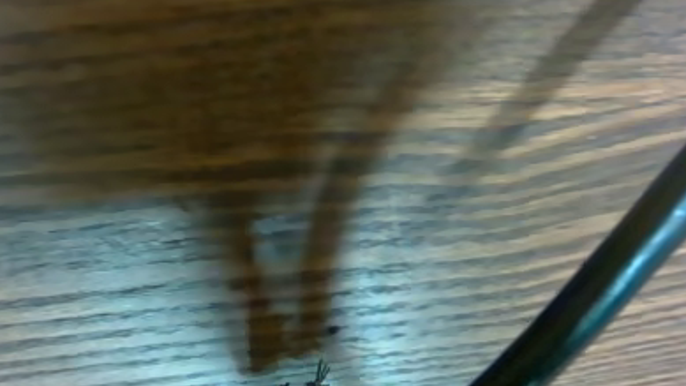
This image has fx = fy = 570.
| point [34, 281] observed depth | 0.08 metres |
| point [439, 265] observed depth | 0.09 metres |
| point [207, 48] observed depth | 0.07 metres |
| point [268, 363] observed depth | 0.10 metres |
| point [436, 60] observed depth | 0.07 metres |
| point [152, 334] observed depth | 0.09 metres |
